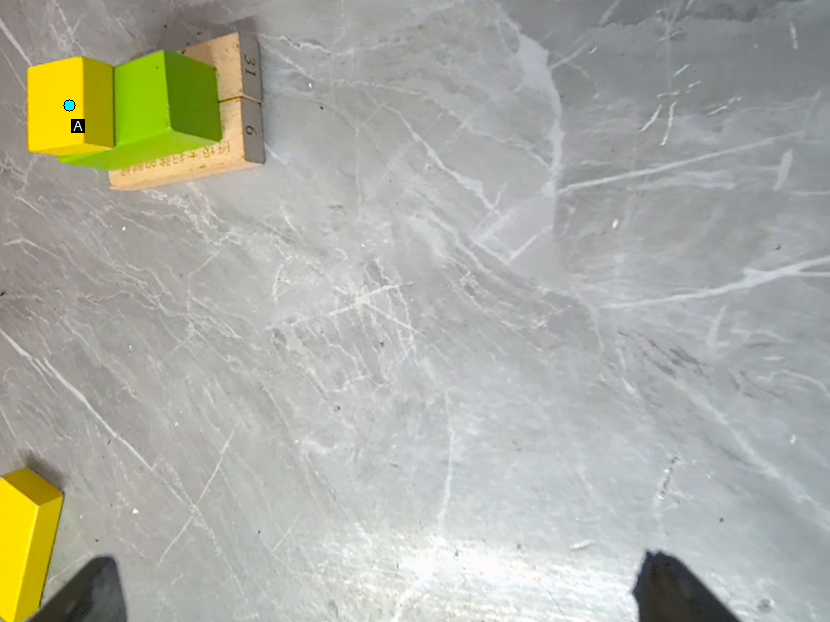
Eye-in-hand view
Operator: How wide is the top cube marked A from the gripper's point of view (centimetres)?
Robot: 3.3 cm.
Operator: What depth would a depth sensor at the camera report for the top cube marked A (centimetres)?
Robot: 23.1 cm.
